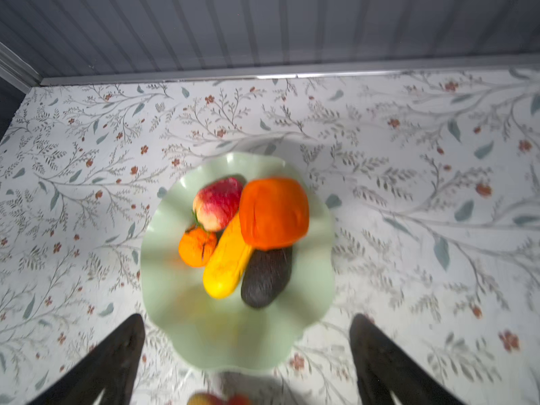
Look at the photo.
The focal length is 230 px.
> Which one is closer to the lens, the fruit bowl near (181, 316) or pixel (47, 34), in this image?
fruit bowl near (181, 316)
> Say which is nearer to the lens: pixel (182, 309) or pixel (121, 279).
pixel (182, 309)
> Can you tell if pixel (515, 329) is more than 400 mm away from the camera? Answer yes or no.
no
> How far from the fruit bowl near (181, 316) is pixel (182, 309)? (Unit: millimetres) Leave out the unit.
8
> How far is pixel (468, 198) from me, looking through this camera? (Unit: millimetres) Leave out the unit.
295
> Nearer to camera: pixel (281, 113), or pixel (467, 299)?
pixel (467, 299)
